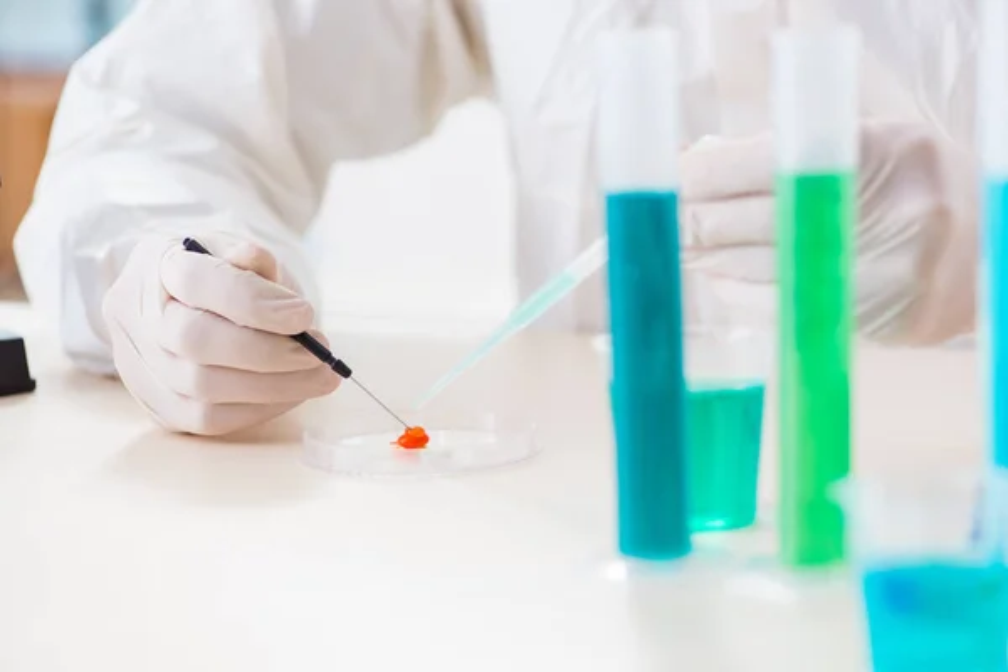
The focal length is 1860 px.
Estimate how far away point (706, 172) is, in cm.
76.8
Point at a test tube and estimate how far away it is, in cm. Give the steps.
Pixel: (813, 283)
Endpoints: (813, 565), (824, 26)
Apparent size = sqrt((824 - 813)**2 + (565 - 26)**2) = 539 px
Physical size ~ 15.2 cm
Distance = focal length * physical size / apparent size = 1860 * 15.2 / 539 = 52.5 cm
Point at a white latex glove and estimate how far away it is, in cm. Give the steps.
Pixel: (886, 232)
Endpoints: (684, 209), (973, 246)
Apparent size = sqrt((973 - 684)**2 + (246 - 209)**2) = 291 px
Physical size ~ 13.1 cm
Distance = focal length * physical size / apparent size = 1860 * 13.1 / 291 = 83.7 cm
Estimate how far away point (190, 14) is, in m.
1.040
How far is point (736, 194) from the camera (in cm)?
77.3
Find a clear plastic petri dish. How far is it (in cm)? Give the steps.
Pixel: (430, 461)
Endpoints: (304, 447), (536, 441)
Apparent size = sqrt((536 - 304)**2 + (447 - 441)**2) = 232 px
Physical size ~ 8.9 cm
Distance = focal length * physical size / apparent size = 1860 * 8.9 / 232 = 71.4 cm
